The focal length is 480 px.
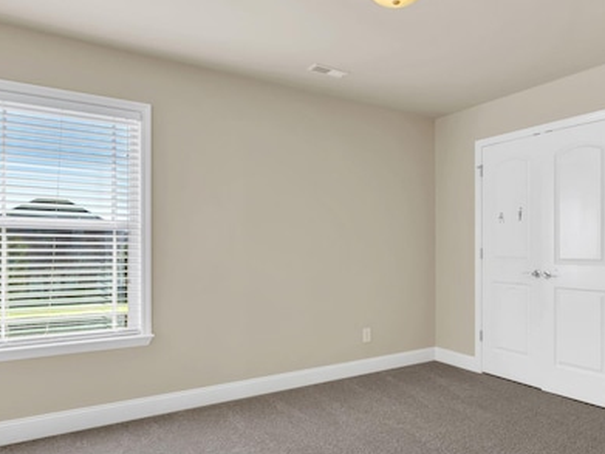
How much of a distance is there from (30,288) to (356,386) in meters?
2.50

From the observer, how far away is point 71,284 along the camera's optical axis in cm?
328

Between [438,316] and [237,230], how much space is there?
2334 millimetres

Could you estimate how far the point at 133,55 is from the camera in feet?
11.5

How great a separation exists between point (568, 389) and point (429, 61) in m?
2.73

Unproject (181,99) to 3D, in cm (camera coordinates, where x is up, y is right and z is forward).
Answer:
(92, -86, 365)

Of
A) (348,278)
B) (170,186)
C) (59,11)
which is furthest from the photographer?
(348,278)

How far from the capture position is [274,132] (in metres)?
4.03

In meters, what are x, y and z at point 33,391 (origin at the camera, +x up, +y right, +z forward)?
(-1.02, -1.65, 3.13)

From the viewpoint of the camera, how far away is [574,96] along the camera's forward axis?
354 centimetres

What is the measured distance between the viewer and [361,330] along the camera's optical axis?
4.41 m

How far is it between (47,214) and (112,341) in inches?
36.0

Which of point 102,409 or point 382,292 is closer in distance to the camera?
point 102,409

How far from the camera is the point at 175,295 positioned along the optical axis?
3578 mm

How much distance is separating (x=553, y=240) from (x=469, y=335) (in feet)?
4.21

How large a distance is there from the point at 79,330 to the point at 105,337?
0.16m

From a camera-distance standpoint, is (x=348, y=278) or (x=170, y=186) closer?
(x=170, y=186)

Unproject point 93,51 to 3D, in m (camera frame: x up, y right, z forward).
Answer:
(1.15, -1.36, 3.38)

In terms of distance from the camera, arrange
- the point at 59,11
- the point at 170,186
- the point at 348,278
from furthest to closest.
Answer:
the point at 348,278 > the point at 170,186 > the point at 59,11

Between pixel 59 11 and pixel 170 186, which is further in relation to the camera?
pixel 170 186

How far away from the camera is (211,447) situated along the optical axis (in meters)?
2.89

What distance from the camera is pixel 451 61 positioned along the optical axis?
338 cm

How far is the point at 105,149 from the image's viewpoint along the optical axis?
11.2 ft
